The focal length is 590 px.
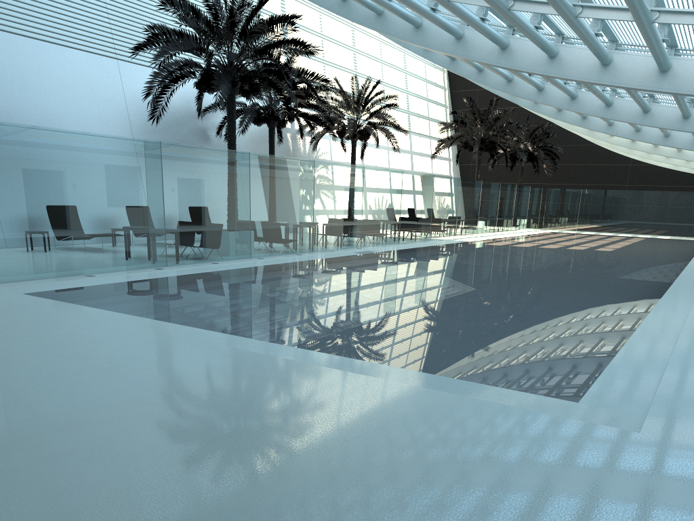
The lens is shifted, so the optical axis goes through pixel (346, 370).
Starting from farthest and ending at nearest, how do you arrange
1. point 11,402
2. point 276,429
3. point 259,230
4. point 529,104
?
point 529,104 > point 259,230 > point 11,402 > point 276,429

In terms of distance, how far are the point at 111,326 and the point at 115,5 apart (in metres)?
17.0

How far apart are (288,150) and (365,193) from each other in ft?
27.3

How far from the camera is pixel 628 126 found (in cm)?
2084

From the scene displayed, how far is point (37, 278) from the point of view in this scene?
35.4ft

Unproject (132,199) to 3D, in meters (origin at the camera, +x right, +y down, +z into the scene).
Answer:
(-4.43, -3.54, 12.22)

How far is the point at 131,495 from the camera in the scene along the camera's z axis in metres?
3.30

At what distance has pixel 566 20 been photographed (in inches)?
312

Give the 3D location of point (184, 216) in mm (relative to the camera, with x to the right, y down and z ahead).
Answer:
(-3699, -3502, 13467)

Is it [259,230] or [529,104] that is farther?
[529,104]

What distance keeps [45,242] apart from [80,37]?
11.1 meters

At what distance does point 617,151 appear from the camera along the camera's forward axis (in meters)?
37.2

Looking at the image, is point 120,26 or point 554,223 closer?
point 120,26

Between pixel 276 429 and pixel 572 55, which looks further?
pixel 572 55

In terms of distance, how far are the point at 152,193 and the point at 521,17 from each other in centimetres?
788

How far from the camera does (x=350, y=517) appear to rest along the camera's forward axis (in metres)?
3.15

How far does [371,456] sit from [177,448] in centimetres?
128

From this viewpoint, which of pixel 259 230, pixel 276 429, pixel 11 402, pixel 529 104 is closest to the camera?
pixel 276 429

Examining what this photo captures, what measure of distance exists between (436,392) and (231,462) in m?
2.18

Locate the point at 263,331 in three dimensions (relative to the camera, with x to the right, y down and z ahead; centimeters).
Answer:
(-106, -50, 757)

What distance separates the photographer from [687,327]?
8.56 m

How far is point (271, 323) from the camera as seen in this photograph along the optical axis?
8019 millimetres

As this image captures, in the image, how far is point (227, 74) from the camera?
1410cm
